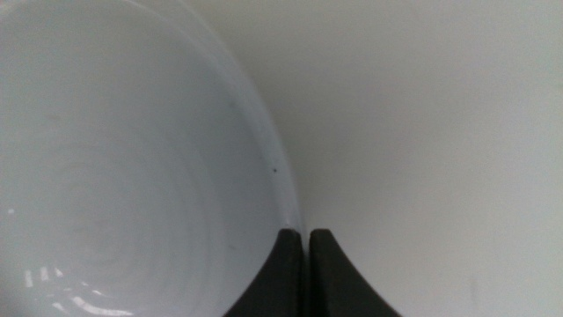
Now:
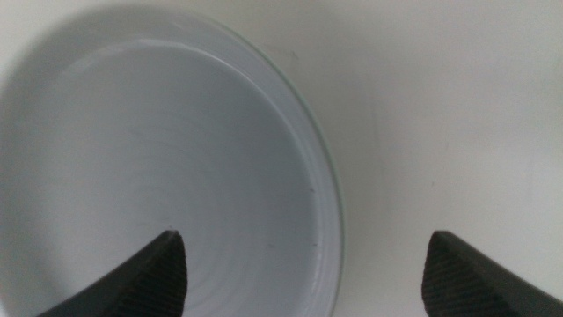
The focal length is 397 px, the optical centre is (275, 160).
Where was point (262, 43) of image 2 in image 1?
out of view
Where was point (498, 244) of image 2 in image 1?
out of view
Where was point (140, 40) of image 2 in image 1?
out of view
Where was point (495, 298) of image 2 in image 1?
on the gripper
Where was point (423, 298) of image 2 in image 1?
on the gripper
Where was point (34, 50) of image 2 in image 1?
out of view
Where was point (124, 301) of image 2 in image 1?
on the gripper
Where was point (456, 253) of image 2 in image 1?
on the gripper
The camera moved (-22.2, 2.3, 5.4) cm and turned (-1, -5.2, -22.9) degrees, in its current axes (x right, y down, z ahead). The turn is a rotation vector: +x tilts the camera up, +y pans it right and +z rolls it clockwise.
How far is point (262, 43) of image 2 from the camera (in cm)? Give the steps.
Match in image 1: out of view, so can't triangulate
Estimated depth ≈ 17.0 cm
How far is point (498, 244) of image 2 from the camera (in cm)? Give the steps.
Match in image 1: out of view, so can't triangulate
Estimated depth ≈ 15.2 cm
